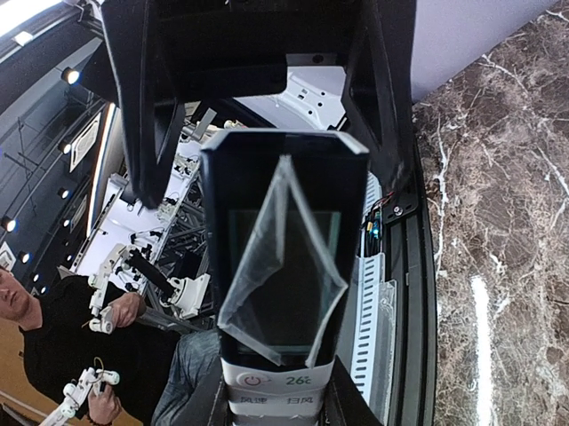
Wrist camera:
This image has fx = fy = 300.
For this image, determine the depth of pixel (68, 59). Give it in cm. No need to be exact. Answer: 299cm.
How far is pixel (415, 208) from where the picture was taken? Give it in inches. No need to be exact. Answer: Roughly 16in from the viewpoint.
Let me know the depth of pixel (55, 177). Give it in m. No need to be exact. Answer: Somewhere near 4.11m.
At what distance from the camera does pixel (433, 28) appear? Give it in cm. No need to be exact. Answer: Looks like 43cm.
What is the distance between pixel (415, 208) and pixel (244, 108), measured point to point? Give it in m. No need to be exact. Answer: That's roughly 0.46m.
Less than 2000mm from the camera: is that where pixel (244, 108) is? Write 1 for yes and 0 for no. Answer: 1
